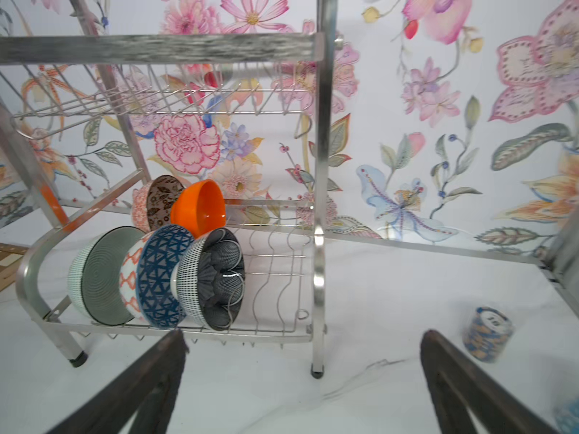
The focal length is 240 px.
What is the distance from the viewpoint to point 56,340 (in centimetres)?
30.0

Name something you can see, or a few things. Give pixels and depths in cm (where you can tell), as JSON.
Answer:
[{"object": "dish rack", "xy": [322, 150], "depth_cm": 22.2}, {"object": "orange bowl", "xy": [202, 208]}, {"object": "mint bowl", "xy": [106, 275], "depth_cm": 29.6}, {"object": "leaf-patterned bowl", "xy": [159, 203], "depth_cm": 44.5}, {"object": "blue bowl", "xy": [159, 273], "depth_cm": 27.6}]

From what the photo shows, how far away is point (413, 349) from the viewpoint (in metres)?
0.322

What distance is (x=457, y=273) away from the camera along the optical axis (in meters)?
0.418

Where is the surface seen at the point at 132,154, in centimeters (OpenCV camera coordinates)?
(-26.3, -9.9, 41.9)

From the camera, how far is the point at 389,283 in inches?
16.10

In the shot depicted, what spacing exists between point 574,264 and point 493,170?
217mm

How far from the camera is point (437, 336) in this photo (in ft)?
0.285

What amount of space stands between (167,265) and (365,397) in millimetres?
268

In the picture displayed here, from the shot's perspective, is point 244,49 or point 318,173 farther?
point 318,173

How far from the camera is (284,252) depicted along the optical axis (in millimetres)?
481

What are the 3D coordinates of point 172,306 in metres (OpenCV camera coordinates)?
(-0.130, 0.093, 0.281)

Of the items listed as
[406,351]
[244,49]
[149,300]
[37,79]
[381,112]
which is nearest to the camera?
[244,49]

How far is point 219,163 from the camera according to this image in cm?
53.7

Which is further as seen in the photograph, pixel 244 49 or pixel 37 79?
pixel 37 79

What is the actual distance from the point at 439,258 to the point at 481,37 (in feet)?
1.106

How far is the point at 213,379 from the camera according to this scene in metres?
0.308

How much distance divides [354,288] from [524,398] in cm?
22.5
